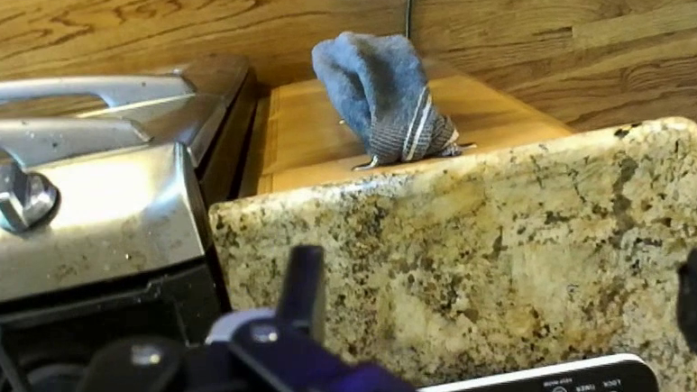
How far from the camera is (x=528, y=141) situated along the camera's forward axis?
599 millimetres

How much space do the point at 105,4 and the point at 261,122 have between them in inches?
20.99

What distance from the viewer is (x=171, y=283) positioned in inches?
21.44

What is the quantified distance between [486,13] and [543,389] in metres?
1.059

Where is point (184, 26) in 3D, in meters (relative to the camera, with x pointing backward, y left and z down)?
(-1.435, 0.346, -0.358)

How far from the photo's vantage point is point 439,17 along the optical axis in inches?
56.99

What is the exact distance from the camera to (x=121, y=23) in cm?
142.9

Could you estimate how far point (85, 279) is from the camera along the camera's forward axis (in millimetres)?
535

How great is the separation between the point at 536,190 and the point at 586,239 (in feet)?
0.228

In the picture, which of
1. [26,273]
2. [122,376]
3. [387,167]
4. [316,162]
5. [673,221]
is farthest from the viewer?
[316,162]

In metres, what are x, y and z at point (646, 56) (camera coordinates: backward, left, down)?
(-1.516, -0.694, -0.325)

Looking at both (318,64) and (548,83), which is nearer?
(318,64)

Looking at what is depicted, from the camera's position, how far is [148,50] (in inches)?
57.03

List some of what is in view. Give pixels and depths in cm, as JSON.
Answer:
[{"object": "blue-grey towel", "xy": [380, 90], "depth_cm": 72.1}, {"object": "granite counter", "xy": [469, 254], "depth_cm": 57.3}]

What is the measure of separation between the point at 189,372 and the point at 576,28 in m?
1.525

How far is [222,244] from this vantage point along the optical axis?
21.67 inches

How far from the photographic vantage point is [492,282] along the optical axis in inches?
22.96
